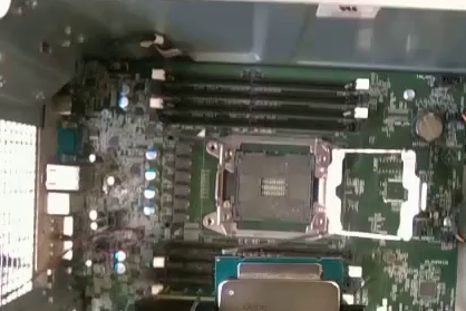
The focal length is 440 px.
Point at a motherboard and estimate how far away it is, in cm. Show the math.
Location: (212, 161)
Endpoints: (82, 209), (453, 215)
Span in the image = √((453 − 82)² + (215 − 209)²) = 371 px
True span ≈ 28.2 cm
Distance from the camera = focal length × true span ÷ span in the image = 440 × 28.2 ÷ 371 = 33.4 cm
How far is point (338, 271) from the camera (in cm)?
16.2
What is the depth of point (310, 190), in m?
0.33
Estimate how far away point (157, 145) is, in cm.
33.4
